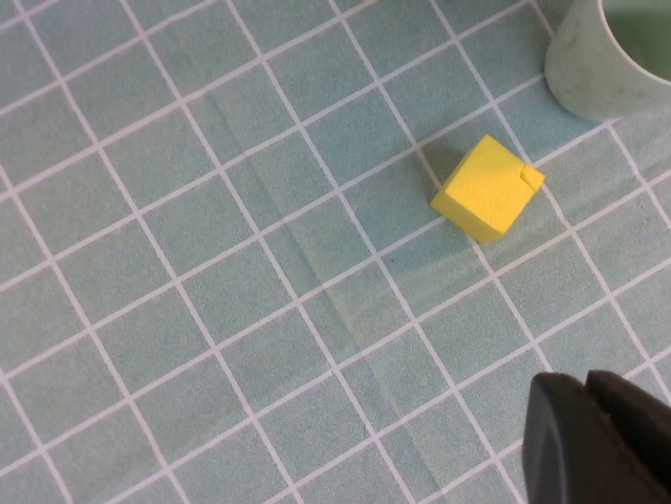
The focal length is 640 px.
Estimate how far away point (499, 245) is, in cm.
34.3
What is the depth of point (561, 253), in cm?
34.4
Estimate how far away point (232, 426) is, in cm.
32.6
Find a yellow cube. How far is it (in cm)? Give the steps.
Pixel: (493, 184)
Edge pixels: (460, 227), (514, 155)
Size in pixels = sqrt((514 - 460)^2 + (227 - 155)^2) = 90 px
True size ≈ 4.6 cm
Depth = focal length * true size / size in pixels = 640 * 4.6 / 90 = 32.7 cm
